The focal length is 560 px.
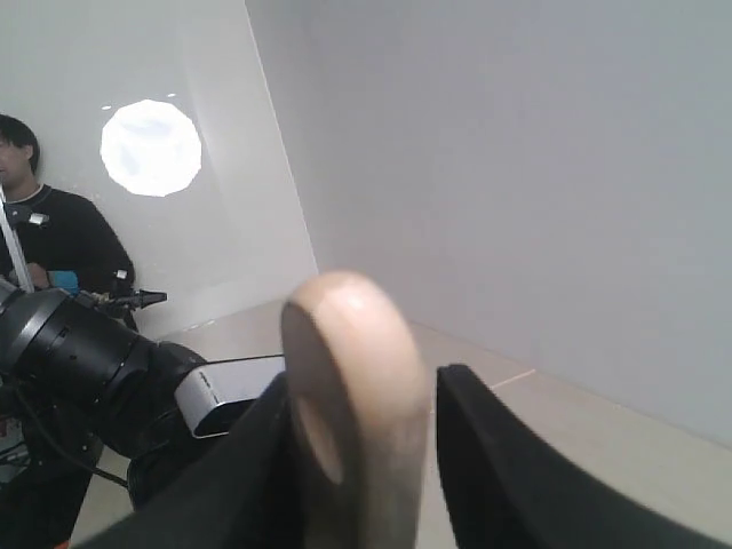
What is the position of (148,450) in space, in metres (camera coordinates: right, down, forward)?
(-0.114, 0.105, 0.300)

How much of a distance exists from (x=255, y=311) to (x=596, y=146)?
5.131ft

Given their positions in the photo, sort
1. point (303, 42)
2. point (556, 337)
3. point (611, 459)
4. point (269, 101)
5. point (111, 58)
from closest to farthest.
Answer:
point (611, 459) < point (556, 337) < point (303, 42) < point (111, 58) < point (269, 101)

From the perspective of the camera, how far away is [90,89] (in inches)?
70.78

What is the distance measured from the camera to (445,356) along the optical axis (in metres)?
1.060

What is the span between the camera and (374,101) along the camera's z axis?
1204 millimetres

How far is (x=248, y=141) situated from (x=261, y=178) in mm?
138

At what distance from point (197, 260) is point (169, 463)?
5.869 ft

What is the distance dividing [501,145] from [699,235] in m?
0.327

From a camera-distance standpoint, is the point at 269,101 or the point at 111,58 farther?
the point at 269,101

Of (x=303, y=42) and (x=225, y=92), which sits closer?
(x=303, y=42)

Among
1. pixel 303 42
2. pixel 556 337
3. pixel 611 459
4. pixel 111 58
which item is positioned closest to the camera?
pixel 611 459

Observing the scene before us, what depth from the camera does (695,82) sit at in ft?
1.657

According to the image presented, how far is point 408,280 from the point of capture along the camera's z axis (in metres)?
1.324

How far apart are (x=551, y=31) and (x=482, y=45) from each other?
0.149m

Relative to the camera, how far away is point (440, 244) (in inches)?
43.20

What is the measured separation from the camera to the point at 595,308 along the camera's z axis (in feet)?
2.364

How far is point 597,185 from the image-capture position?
65.5 centimetres

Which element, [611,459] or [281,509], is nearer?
[281,509]

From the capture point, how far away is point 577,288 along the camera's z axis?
744 millimetres

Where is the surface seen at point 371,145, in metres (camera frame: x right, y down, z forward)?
(0.017, -0.245, 1.301)

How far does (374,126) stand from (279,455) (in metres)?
1.199

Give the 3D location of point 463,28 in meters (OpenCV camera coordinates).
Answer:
(0.145, -0.325, 0.823)
